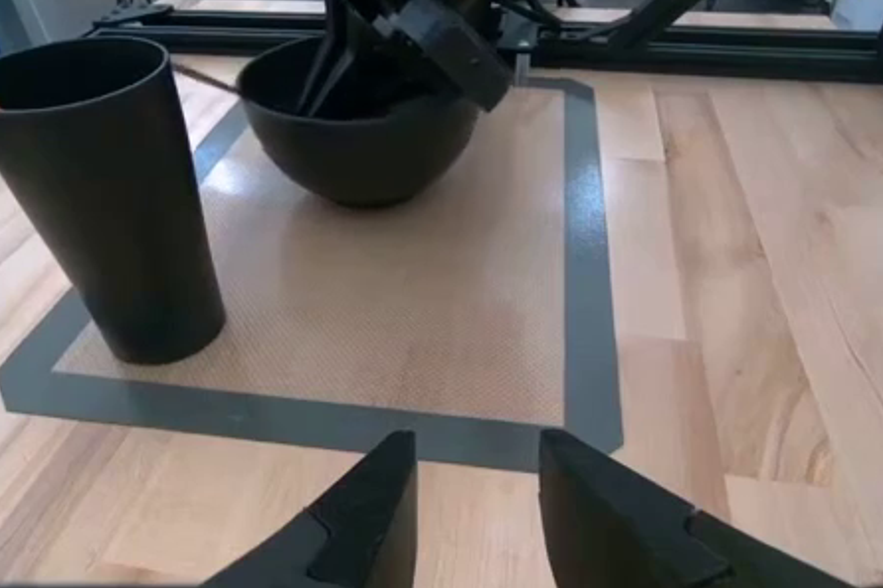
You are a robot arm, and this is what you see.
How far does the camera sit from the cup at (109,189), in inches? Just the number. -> 9.7
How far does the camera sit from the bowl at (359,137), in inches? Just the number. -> 13.4
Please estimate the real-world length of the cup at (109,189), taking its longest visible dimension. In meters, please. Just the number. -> 0.143
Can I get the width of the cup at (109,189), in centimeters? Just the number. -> 6.7
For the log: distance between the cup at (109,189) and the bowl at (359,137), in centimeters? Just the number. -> 13.9
